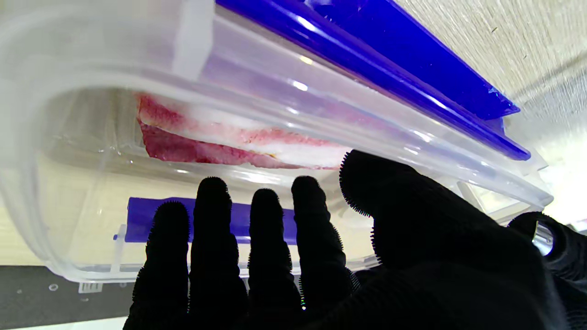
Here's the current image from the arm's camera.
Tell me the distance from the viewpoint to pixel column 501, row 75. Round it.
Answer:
5 inches.
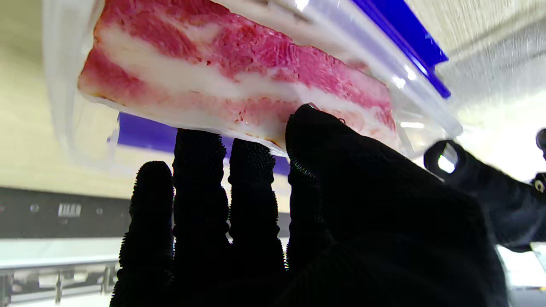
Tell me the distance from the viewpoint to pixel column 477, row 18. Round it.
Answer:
6 inches.
